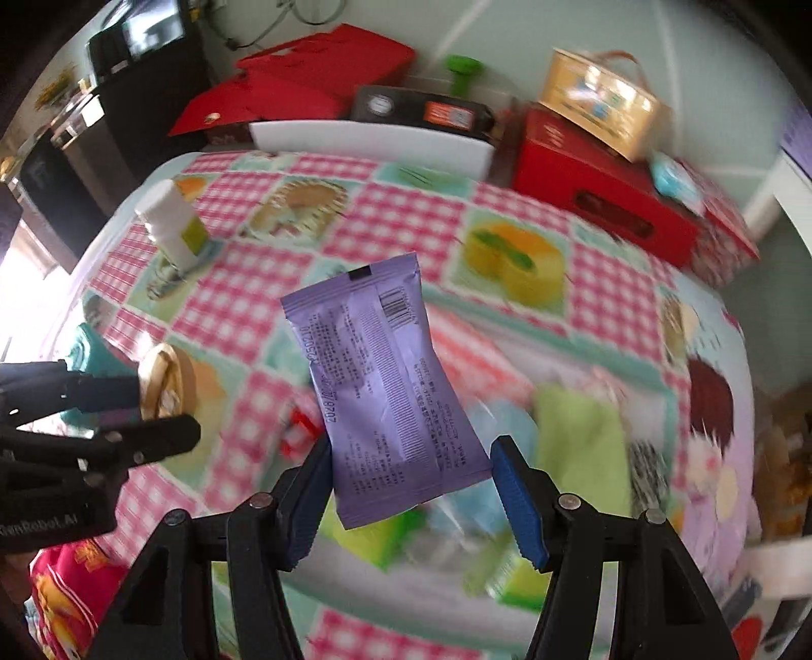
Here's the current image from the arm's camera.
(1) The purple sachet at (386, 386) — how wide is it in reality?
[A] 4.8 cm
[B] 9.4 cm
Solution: [A] 4.8 cm
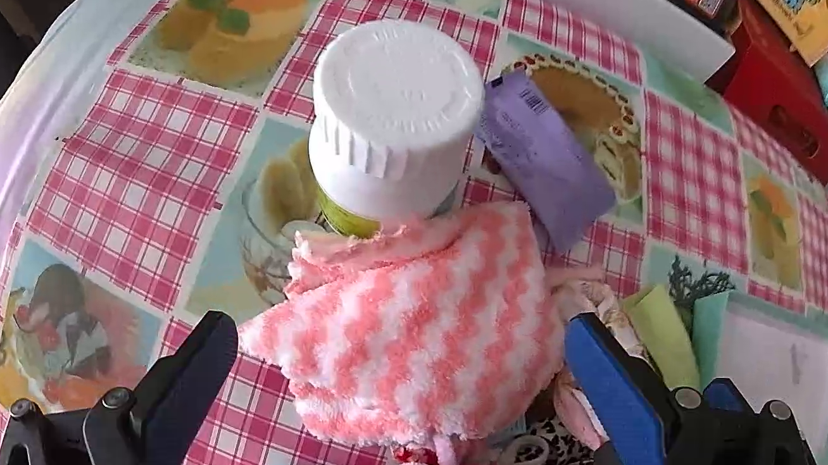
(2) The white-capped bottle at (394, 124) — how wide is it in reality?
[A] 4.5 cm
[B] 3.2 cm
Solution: [A] 4.5 cm
